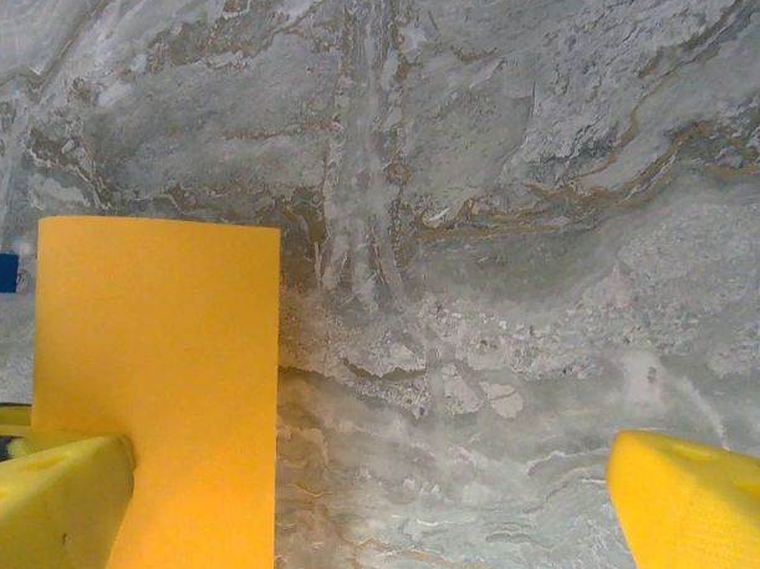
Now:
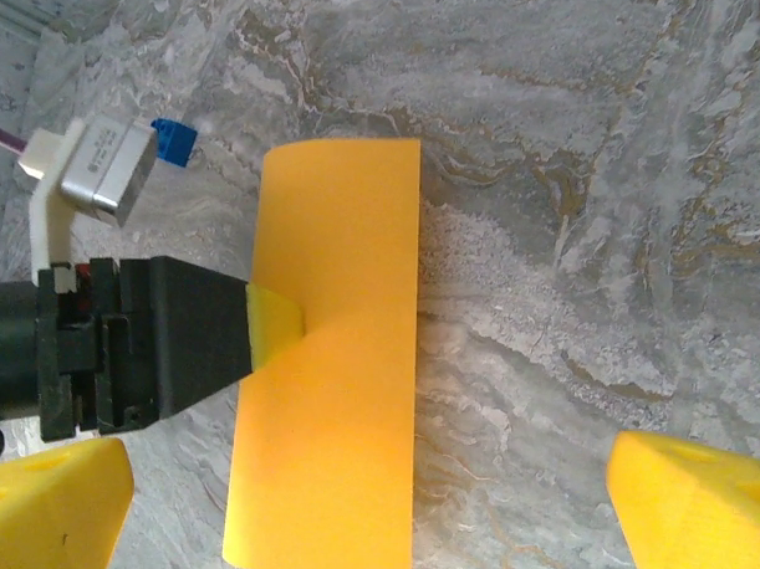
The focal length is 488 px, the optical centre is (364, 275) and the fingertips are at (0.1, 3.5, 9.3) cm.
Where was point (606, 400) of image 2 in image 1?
[384, 389]
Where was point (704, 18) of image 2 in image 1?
[362, 54]
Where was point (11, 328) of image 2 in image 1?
out of view
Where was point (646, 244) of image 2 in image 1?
[374, 247]
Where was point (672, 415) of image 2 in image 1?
[430, 384]
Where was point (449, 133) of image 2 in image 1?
[216, 197]
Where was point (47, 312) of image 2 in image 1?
out of view
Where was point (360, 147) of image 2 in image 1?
[145, 226]
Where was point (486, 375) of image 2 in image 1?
[297, 401]
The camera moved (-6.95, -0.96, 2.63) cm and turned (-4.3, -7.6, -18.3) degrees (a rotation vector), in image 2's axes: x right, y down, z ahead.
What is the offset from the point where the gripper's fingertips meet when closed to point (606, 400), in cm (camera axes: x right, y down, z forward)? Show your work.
Match in image 1: (384, 389)
Lens distortion: small
Without the rotation = (384, 389) rotated by (4.3, 7.6, 18.3) degrees = (417, 363)
Shift in x = 417 − 606 = -189 px
Pixels from centre = 417 − 364 = 53 px
Depth = (focal length × move right − pixels from centre × move ahead) / shift = (488 × (-6.95) − 53 × 2.63) / (-189) = (-3391.6 − 139.39) / (-189) = -3530.99 / (-189) = 18.7 cm
Right of the camera ≈ 9.4 cm
Down from the camera ≈ 4.9 cm
From the fingertips = (right, down, depth) − fingertips = (9.4, 4.9, 18.7) − (0.1, 3.5, 9.3) = (9.3, 1.4, 9.4) cm
If I closed now, would that point be between the fingertips? no
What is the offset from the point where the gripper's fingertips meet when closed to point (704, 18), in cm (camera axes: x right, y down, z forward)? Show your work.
Match in image 1: (362, 54)
Lens distortion: small
Without the rotation = (362, 54) rotated by (4.3, 7.6, 18.3) degrees = (507, 26)
Shift in x = 507 − 704 = -197 px
Pixels from centre = 507 − 364 = 143 px
Depth = (focal length × move right − pixels from centre × move ahead) / shift = (488 × (-6.95) − 143 × 2.63) / (-197) = (-3391.6 − 376.09) / (-197) = -3767.69 / (-197) = 19.1 cm
Right of the camera ≈ 13.5 cm
Down from the camera ≈ -10.2 cm
From the fingertips = (right, down, depth) − fingertips = (13.5, -10.2, 19.1) − (0.1, 3.5, 9.3) = (13.4, -13.7, 9.8) cm
If I closed now, would that point be between the fingertips? no
